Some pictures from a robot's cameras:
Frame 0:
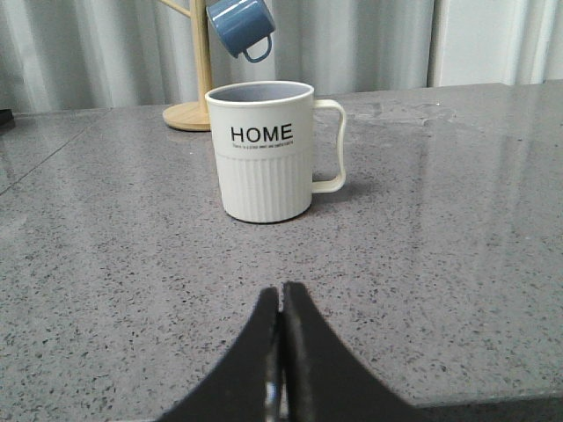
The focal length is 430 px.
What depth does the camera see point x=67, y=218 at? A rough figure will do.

365 mm from the camera.

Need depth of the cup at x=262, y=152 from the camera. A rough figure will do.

The camera is 314 mm from the cup at x=262, y=152.

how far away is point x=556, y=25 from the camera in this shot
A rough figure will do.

Its depth is about 736 mm.

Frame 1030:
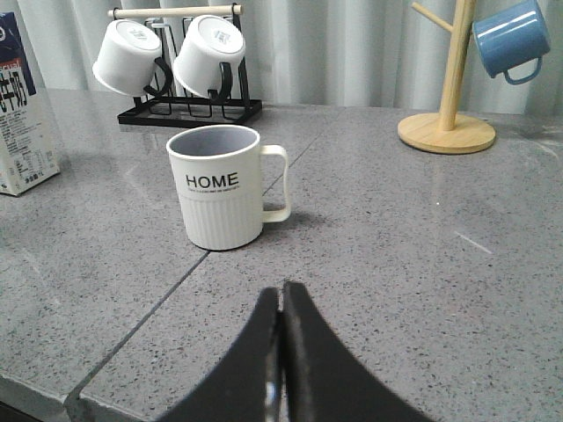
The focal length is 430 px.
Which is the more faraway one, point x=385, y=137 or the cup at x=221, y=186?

That would be point x=385, y=137.

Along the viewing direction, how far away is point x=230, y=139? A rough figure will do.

Maybe 416 mm.

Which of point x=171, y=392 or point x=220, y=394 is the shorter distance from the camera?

Point x=220, y=394 is nearer the lens.

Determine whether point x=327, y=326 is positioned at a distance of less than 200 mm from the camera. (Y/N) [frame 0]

Y

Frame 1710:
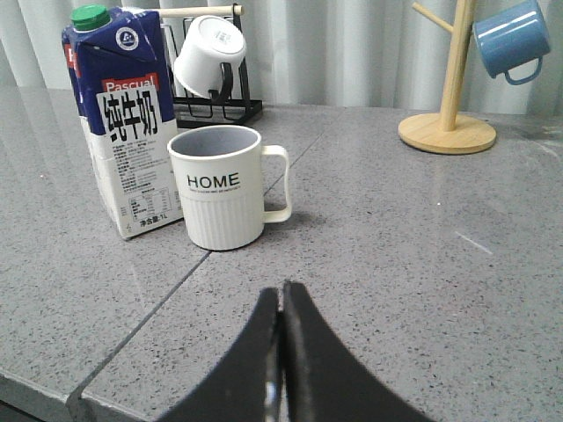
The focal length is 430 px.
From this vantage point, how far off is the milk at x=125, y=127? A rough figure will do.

It's roughly 381 mm from the lens.

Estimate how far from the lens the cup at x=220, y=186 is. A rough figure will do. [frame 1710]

Around 366 mm.

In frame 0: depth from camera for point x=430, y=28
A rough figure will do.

Maybe 755 mm.

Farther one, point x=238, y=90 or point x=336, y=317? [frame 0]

Looks like point x=238, y=90.

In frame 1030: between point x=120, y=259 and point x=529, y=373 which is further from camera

Point x=120, y=259 is further.

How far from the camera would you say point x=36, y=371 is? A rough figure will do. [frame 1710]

Point x=36, y=371 sits about 292 mm away.

